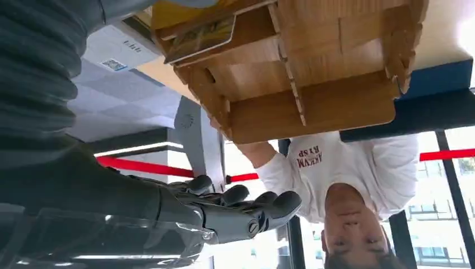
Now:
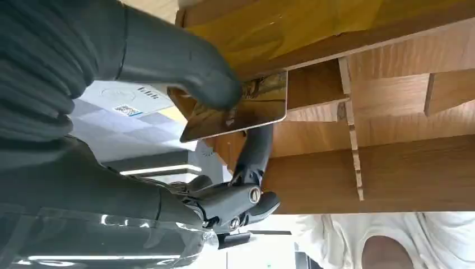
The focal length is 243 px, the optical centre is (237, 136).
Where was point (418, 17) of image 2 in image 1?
out of view
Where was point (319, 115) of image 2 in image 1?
[265, 55]
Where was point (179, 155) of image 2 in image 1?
[159, 133]
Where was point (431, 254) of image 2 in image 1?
[378, 194]
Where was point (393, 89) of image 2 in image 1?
[313, 29]
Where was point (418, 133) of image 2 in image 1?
[343, 71]
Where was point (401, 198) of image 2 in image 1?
[331, 120]
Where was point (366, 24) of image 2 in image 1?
out of view
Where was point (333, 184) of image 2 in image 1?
[283, 115]
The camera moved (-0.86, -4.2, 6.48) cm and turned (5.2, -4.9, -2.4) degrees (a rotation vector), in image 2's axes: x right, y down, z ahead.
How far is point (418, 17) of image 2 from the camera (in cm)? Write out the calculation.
Match in image 1: out of view, so can't triangulate
Depth by eye ≈ 10.4 cm
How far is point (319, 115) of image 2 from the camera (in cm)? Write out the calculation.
Match in image 1: (265, 55)
Lens distortion: small
Corrected for the turn = (265, 55) rotated by (-5.2, 4.9, 2.4) degrees = (288, 80)
Shift in y = 80 - 115 = -35 px
Pixels from centre = 80 - 136 = -56 px
Depth = (focal length · move down - pixels from centre · move ahead) / shift = (243 · (-4.2) - (-56) · 6.48) / (-35) = (-1020.6 - (-362.88)) / (-35) = -657.72 / (-35) = 18.8 cm
